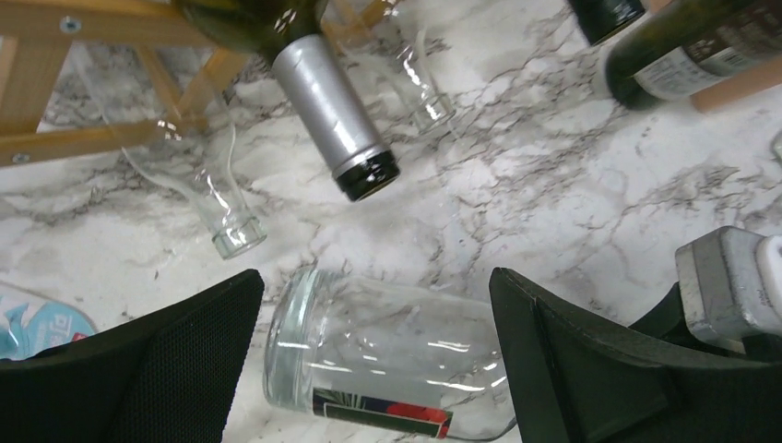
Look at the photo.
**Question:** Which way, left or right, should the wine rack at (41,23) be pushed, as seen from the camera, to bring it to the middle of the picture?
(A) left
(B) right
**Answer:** (B) right

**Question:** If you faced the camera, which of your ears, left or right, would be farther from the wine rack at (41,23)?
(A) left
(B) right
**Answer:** (A) left

